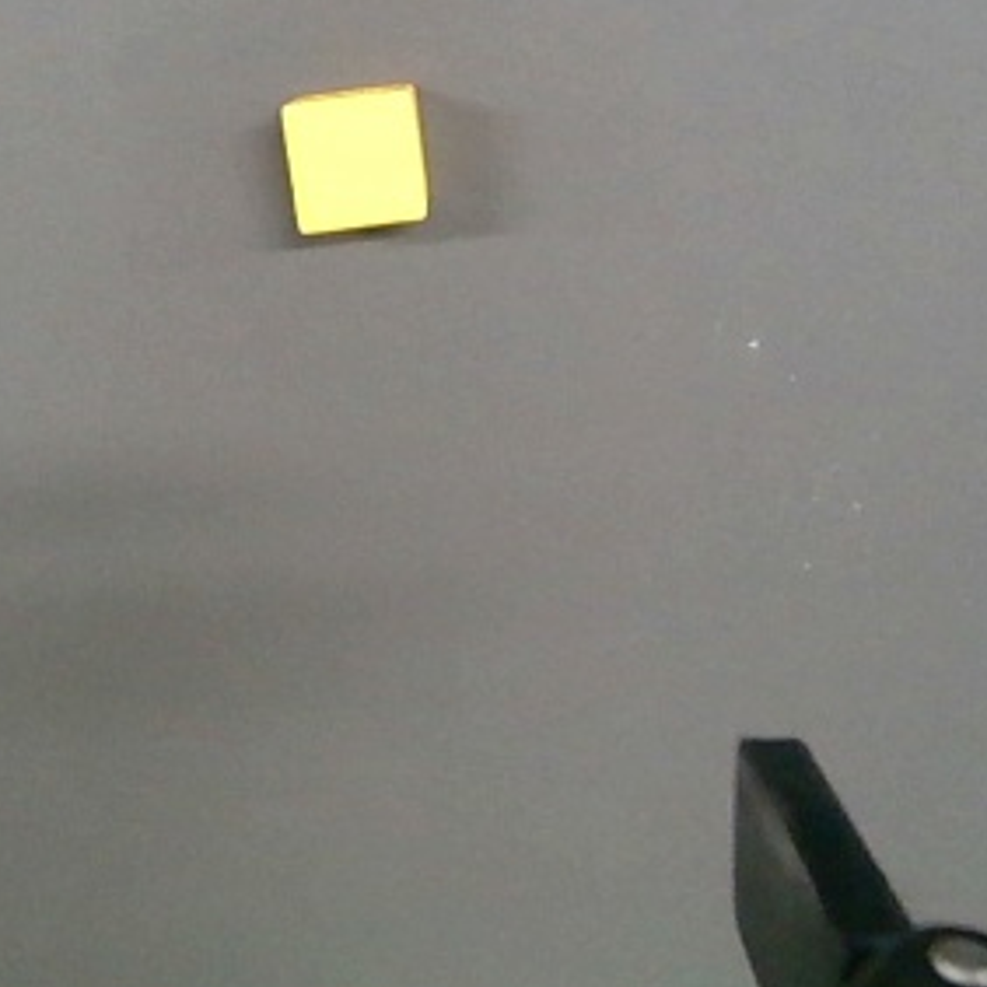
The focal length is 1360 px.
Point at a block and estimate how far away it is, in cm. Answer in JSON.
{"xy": [348, 138], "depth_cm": 51.3}
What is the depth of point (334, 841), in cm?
63.0
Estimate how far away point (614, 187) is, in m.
0.56
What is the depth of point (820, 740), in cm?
61.3
